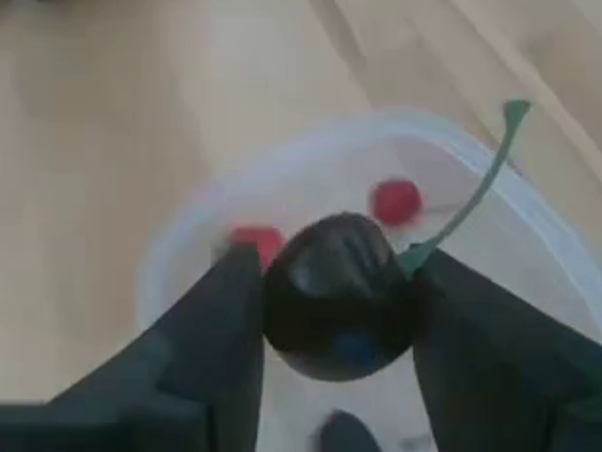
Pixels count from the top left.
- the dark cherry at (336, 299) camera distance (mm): 96
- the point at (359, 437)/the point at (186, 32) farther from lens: point at (186, 32)
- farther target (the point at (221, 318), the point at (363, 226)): point at (363, 226)
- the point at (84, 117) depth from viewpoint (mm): 356
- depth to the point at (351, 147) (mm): 309
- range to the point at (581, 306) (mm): 287
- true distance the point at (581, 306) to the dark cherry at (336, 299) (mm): 226
